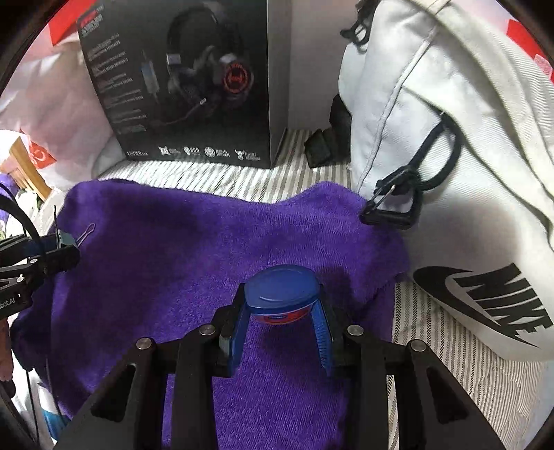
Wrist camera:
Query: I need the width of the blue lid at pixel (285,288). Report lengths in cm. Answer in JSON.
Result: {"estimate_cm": 3.6}
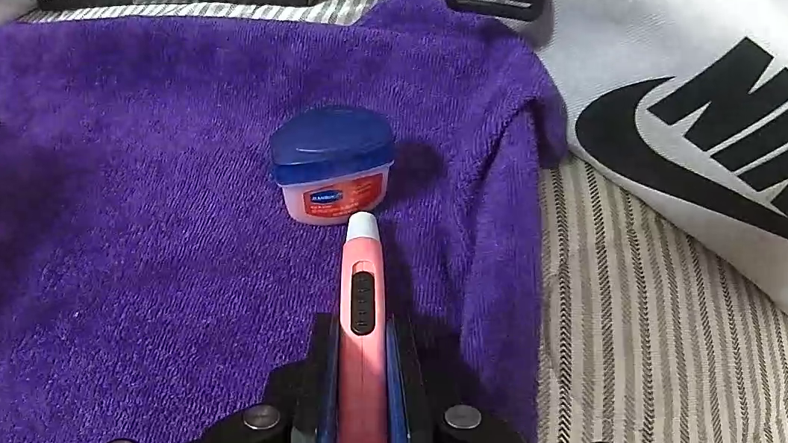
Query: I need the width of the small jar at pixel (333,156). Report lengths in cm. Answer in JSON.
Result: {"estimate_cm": 3.5}
